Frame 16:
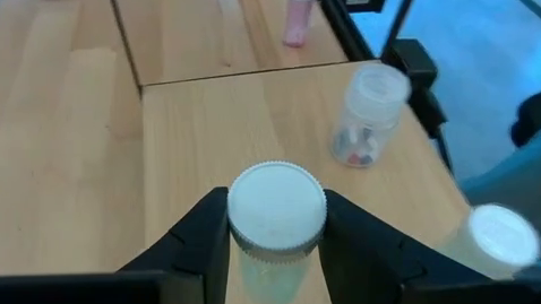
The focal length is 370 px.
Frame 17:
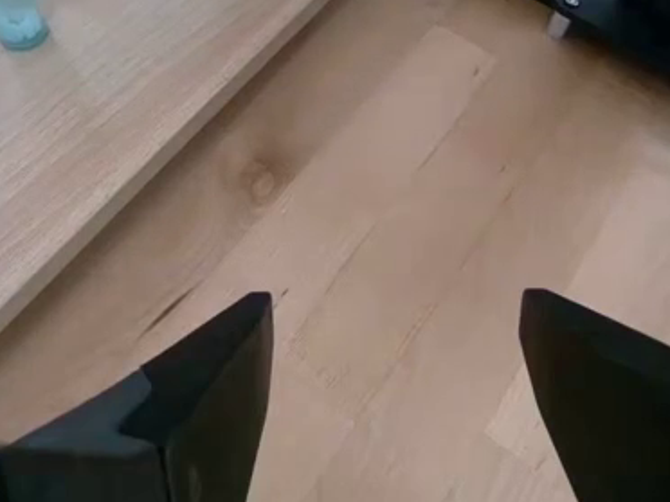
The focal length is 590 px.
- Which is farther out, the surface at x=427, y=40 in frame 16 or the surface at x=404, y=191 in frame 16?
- the surface at x=427, y=40 in frame 16
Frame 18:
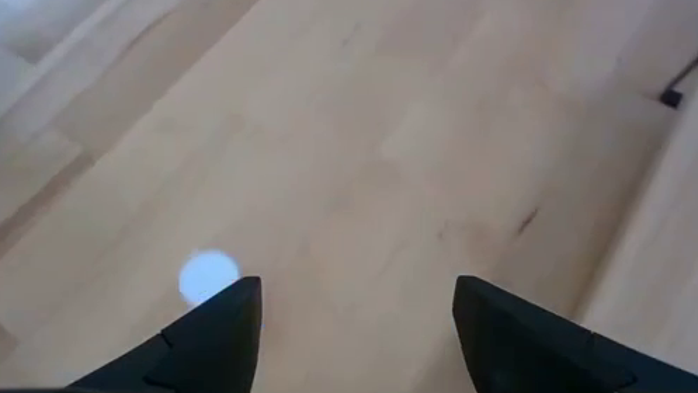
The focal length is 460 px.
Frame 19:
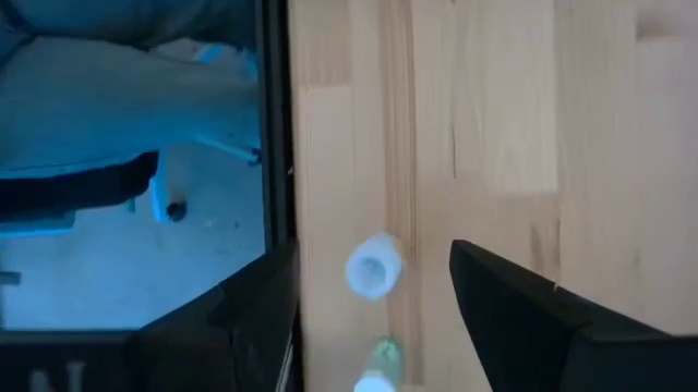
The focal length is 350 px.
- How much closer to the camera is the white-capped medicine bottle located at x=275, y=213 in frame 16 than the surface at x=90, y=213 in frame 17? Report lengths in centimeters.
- 14.4cm
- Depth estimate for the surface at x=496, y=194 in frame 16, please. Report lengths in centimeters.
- 65.6cm
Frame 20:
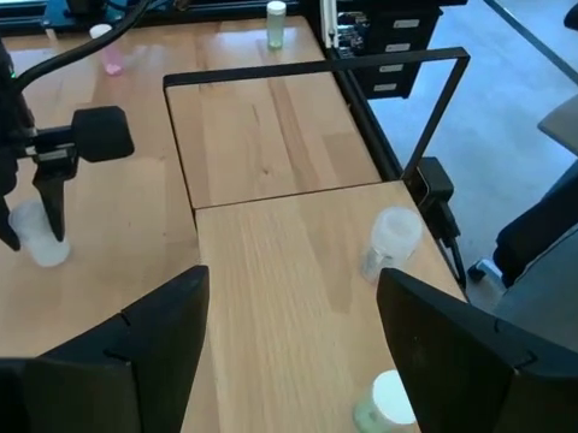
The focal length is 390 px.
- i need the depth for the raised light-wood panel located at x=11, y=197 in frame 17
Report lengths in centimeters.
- 24.2cm
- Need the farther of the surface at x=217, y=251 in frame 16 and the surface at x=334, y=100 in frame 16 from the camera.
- the surface at x=334, y=100 in frame 16
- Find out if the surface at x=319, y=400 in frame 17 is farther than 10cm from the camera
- yes
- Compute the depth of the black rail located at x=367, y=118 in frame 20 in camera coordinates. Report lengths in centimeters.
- 50.5cm
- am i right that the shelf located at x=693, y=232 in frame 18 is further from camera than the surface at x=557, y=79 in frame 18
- no
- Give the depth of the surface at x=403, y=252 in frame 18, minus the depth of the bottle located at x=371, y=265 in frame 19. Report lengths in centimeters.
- 5.8cm
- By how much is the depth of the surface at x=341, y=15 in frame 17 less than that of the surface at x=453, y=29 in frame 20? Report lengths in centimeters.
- 184.5cm
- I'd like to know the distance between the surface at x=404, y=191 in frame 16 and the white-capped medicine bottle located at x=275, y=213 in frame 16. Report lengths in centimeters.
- 16.6cm
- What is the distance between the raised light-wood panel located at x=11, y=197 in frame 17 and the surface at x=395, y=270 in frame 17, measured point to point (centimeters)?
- 17.1cm
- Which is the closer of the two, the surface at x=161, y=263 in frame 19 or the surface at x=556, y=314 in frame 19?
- the surface at x=556, y=314 in frame 19
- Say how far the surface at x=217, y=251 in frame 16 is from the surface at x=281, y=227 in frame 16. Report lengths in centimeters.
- 2.2cm
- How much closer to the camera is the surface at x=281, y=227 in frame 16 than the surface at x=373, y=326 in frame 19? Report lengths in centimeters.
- 17.2cm
